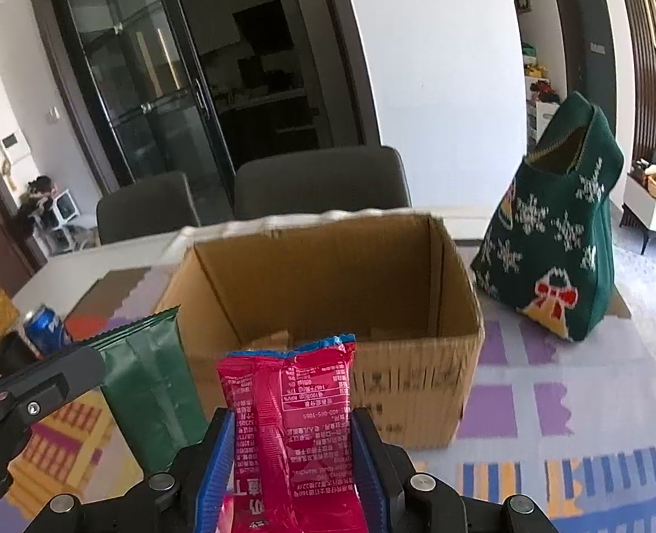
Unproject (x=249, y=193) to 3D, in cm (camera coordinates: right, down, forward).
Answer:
(-16.6, -16.2, 72.6)

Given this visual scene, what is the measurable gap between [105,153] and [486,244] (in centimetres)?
200.0

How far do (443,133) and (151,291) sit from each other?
115.0 centimetres

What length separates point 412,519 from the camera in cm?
5.8

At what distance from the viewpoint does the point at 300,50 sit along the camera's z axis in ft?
4.413

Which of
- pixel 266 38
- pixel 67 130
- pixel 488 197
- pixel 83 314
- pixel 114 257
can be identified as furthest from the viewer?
pixel 266 38

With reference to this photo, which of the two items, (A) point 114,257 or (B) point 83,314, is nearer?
(B) point 83,314

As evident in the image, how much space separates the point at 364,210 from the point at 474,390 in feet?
1.405

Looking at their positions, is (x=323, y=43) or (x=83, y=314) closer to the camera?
(x=83, y=314)

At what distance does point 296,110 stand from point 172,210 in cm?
261.7

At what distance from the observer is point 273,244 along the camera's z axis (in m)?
0.313

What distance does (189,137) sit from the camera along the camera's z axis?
1.557 meters

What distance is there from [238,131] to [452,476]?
359.1 centimetres

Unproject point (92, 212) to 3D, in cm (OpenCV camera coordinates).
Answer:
(-142.0, -39.6, 175.4)

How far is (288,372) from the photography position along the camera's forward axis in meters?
0.110

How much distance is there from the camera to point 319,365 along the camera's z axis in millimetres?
112

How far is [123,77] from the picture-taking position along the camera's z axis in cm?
137.0

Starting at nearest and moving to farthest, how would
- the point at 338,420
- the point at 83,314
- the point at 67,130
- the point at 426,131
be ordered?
the point at 338,420, the point at 83,314, the point at 426,131, the point at 67,130

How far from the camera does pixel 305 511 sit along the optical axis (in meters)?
0.089

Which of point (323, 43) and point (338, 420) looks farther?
point (323, 43)

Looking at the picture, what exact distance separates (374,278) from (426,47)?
1.125 metres

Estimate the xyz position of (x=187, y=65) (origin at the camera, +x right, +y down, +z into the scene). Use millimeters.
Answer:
(-594, -950, 1293)

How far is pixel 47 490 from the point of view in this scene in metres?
0.243
